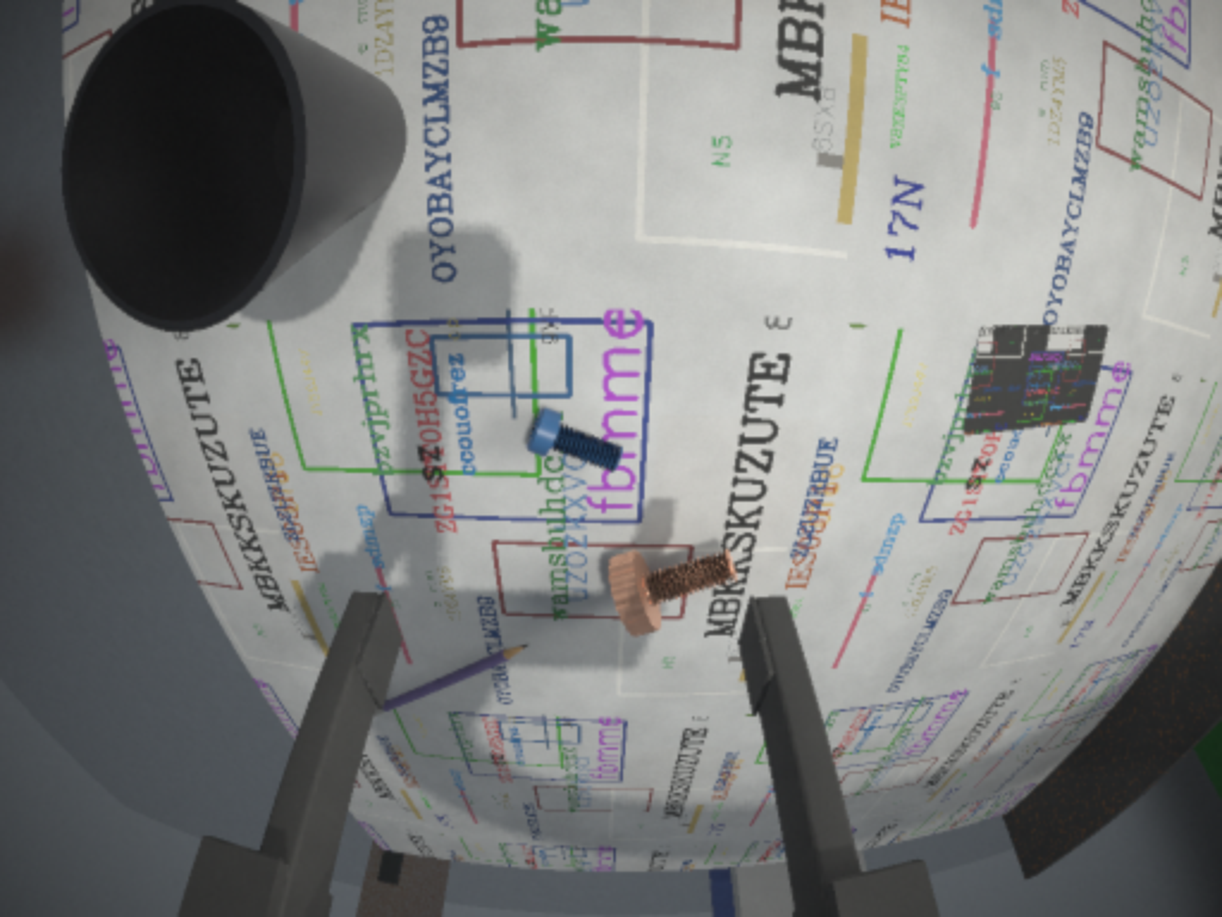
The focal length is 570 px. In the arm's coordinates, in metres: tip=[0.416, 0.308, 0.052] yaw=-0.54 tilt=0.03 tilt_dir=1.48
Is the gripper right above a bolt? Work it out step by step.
Bolt: at (571, 442)
Going straight down, the gripper lands at: (581, 452)
Gap right in the picture: about -0.004 m
Gap up in the picture: about 0.003 m
Picture right, in the arm's axes = (cos(yaw), sin(yaw)) = (cos(-0.54), sin(-0.54)) = (0.858, -0.514)
Picture up, in the arm's axes = (-sin(yaw), cos(yaw)) = (0.514, 0.858)
Move = gap right * picture right + gap up * picture up = -0.004 * (0.858, -0.514) + 0.003 * (0.514, 0.858) = (-0.002, 0.005) m
Target = tip + move = (0.416, 0.308) + (-0.002, 0.005) = (0.414, 0.313) m
Distance to move = sqrt((-0.002)^2 + 0.005^2) = 0.005 m
Lined up (within 0.02 m)? 0.005 < 0.02, so yes
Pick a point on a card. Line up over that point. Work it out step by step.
Card: at (1034, 376)
Going straight down, the gripper lands at: (581, 452)
Gap right in the picture: about 0.209 m
Gap up in the picture: about 0.035 m
Picture right, in the arm's axes = (cos(yaw), sin(yaw)) = (cos(-0.54), sin(-0.54)) = (0.858, -0.514)
Picture up, in the arm's axes = (-sin(yaw), cos(yaw)) = (0.514, 0.858)
Move = gap right * picture right + gap up * picture up = 0.209 * (0.858, -0.514) + 0.035 * (0.514, 0.858) = (0.197, -0.077) m
Target = tip + move = (0.416, 0.308) + (0.197, -0.077) = (0.613, 0.231) m
Distance to move = sqrt(0.197^2 + (-0.077)^2) = 0.212 m
Lined up before moving (within 0.02 m)? 0.212 >= 0.02, so no
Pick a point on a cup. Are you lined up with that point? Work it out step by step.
Cup: at (218, 158)
Going straight down, the gripper lands at: (581, 452)
Gap right in the picture: about -0.119 m
Gap up in the picture: about 0.125 m
Picture right, in the arm's axes = (cos(yaw), sin(yaw)) = (cos(-0.54), sin(-0.54)) = (0.858, -0.514)
Picture up, in the arm's axes = (-sin(yaw), cos(yaw)) = (0.514, 0.858)
Move = gap right * picture right + gap up * picture up = -0.119 * (0.858, -0.514) + 0.125 * (0.514, 0.858) = (-0.038, 0.168) m
Target = tip + move = (0.416, 0.308) + (-0.038, 0.168) = (0.378, 0.476) m
Distance to move = sqrt((-0.038)^2 + 0.168^2) = 0.172 m
Lined up (within 0.02 m)? 0.172 >= 0.02, so no
